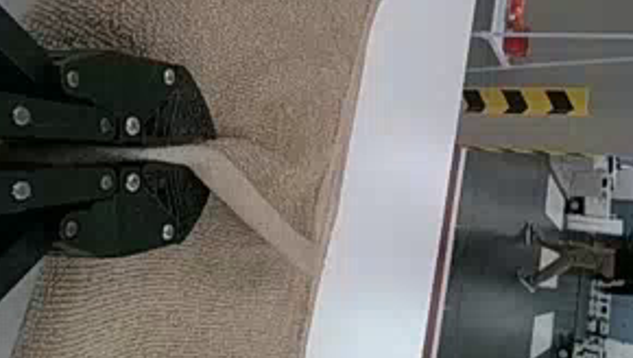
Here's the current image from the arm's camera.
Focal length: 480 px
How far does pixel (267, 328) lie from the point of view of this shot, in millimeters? 257 millimeters.
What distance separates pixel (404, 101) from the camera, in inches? 15 inches.
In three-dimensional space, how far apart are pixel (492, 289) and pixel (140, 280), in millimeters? 4210 millimeters.
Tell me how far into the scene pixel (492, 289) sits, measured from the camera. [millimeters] 3992 millimeters.
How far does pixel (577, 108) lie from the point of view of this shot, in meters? 1.84 meters.
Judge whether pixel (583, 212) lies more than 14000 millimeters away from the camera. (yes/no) No.
